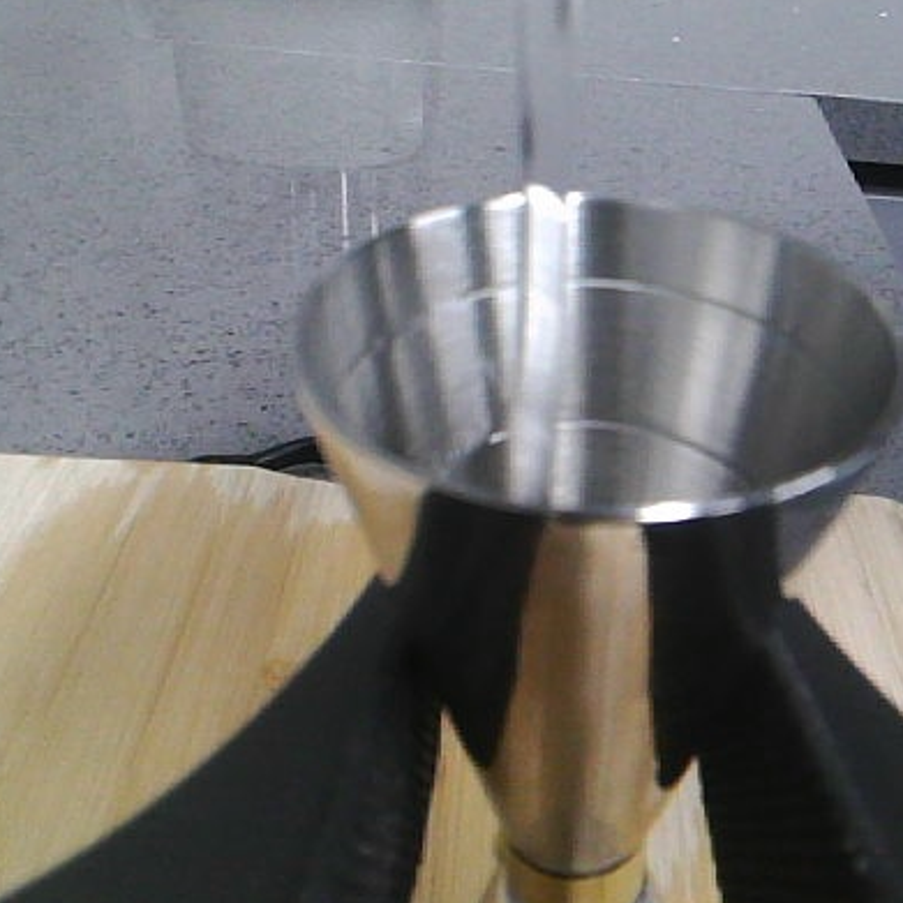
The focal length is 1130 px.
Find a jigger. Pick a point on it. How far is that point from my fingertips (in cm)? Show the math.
Where the fingertips would meet: at (577, 635), depth ≈ 11.6 cm
Jigger: at (596, 414), depth ≈ 11.5 cm
Forward = object depth - fingertip depth = 11.5 - 11.6 = -0.1 cm
Right of the fingertips ≈ 0.2 cm
Down from the fingertips ≈ -2.3 cm
Total distance = √(forward² + right² + down²) = √((-0.1)² + 0.2² + (-2.3)²) = 2.3 cm
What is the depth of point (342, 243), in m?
0.455
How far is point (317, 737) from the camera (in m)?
0.079
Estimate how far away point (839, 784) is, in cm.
7.6
